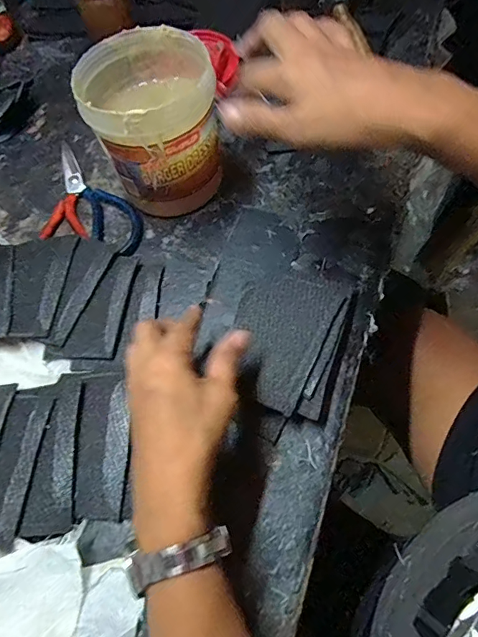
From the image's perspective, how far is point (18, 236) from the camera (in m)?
0.48

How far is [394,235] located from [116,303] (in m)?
0.28

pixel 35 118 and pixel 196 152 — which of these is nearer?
pixel 196 152

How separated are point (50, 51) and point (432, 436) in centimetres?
70.7

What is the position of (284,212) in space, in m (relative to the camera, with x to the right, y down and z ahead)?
(0.046, -0.108, 0.455)

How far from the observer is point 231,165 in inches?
18.93

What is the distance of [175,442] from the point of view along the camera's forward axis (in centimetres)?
26.2

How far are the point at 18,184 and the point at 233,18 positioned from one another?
35.5 cm

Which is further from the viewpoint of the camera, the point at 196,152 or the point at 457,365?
the point at 457,365

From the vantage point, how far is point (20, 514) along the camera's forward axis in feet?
1.06

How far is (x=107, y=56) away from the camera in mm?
405

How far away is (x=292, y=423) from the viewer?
1.158 feet

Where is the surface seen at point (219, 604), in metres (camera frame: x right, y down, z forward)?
(-0.011, 0.157, 0.245)

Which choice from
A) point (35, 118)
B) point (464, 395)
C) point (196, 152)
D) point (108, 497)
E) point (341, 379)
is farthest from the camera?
point (35, 118)

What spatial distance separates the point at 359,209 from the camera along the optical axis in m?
0.45

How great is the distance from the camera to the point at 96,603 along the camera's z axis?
1.001ft

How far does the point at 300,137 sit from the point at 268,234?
0.17 meters

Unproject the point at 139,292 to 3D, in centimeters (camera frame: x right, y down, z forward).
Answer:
(-9.3, -2.5, 41.8)

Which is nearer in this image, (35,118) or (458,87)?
(458,87)

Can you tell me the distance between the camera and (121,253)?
0.44 meters

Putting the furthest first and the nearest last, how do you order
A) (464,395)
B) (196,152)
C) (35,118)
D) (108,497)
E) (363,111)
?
1. (35,118)
2. (464,395)
3. (196,152)
4. (108,497)
5. (363,111)

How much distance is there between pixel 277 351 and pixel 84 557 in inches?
8.02

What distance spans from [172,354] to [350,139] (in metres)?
0.17
